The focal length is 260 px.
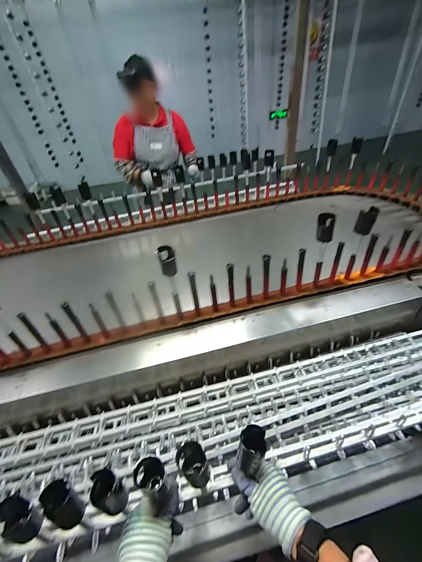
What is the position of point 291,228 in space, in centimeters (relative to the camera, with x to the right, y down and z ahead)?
(41.1, -26.9, 130.4)

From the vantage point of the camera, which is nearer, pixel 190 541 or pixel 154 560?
pixel 154 560

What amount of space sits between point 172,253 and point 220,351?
34.6cm

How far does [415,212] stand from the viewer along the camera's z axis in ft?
3.692

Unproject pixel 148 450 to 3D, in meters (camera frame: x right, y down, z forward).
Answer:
(-0.146, 0.400, 0.606)

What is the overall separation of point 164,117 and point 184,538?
1.856 metres

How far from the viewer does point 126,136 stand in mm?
1563

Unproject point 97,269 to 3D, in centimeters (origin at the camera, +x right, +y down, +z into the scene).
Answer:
(-49.9, -5.3, 112.6)

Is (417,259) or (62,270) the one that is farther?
(62,270)

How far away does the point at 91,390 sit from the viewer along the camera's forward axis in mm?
729

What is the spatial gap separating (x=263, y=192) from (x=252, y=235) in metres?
0.218

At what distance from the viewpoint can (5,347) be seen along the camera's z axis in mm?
657

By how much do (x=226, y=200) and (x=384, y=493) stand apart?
1135 mm

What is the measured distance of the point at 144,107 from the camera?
1.467 m

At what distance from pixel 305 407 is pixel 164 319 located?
0.427 m

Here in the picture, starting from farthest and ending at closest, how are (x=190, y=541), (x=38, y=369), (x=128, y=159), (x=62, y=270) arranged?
(x=128, y=159) → (x=62, y=270) → (x=38, y=369) → (x=190, y=541)

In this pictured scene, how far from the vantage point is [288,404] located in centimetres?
65.9

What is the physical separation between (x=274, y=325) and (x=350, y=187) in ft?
3.193

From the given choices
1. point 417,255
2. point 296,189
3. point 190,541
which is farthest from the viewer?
point 296,189

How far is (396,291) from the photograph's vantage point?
767 millimetres

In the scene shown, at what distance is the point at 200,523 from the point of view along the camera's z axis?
0.555 m

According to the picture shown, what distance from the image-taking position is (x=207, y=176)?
1.520m
